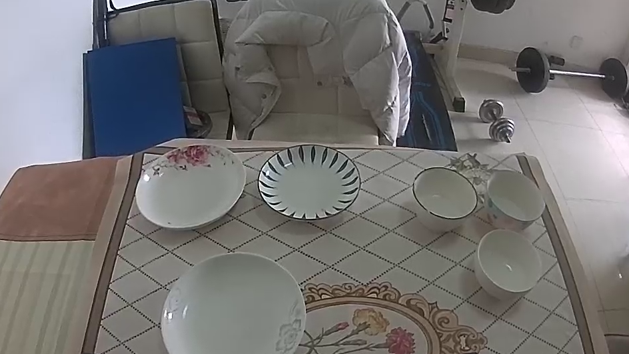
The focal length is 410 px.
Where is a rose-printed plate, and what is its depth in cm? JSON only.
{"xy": [190, 185], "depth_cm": 75.5}
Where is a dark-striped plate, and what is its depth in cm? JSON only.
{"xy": [310, 185], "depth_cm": 73.1}
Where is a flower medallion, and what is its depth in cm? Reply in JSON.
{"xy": [372, 347], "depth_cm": 55.3}
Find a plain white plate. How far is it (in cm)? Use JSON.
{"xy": [233, 319], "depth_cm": 59.2}
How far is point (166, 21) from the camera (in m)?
1.130
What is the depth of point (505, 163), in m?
0.738
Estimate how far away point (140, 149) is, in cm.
115.6
